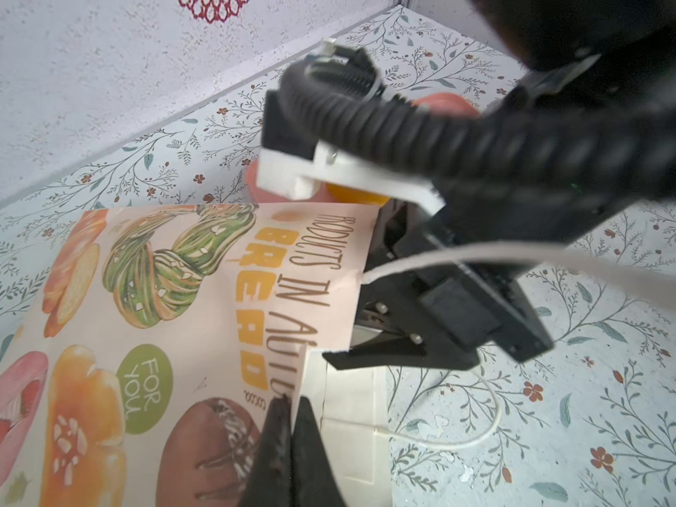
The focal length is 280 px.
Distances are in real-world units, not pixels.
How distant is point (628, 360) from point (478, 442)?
0.182 metres

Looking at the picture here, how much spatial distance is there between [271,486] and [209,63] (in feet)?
1.975

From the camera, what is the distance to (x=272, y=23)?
526 mm

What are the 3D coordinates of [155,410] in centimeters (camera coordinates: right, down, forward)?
(-8.1, 6.5, 11.5)

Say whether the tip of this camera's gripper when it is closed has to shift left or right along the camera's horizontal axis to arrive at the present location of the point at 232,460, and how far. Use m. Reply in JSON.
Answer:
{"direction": "left", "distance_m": 0.023}

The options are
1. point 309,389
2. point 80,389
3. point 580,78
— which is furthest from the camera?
point 309,389

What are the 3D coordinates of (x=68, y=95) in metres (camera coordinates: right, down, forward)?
(-0.393, -0.218, 0.353)

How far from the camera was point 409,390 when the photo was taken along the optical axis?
0.986 feet

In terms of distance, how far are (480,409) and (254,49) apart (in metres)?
0.634

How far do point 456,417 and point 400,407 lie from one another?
2.04 inches

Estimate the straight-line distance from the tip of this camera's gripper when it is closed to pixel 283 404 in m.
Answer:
0.010

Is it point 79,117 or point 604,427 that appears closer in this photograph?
point 604,427

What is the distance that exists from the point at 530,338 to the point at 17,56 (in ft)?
1.863

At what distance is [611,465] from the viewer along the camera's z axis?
29.7 cm

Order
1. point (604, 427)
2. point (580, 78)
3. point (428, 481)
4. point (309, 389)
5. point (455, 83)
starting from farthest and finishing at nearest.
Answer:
point (455, 83) → point (604, 427) → point (428, 481) → point (309, 389) → point (580, 78)

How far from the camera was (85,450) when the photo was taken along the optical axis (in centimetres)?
11.3

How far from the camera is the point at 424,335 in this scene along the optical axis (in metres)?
0.142

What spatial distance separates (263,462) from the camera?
6.6 cm

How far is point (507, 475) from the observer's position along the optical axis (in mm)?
280

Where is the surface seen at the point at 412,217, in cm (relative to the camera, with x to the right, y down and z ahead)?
(2.9, -1.4, 12.3)

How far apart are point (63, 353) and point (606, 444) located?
0.435 meters

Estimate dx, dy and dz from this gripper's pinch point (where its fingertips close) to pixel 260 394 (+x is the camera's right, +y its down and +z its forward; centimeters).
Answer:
(-1.3, 0.1, 1.5)

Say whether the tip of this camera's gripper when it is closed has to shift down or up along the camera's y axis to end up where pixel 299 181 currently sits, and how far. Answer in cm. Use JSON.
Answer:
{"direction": "up", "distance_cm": 8.5}

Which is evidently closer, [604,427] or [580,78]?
[580,78]

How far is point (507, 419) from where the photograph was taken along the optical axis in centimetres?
30.1

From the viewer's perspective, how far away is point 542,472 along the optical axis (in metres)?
0.285

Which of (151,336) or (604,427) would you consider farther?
(604,427)
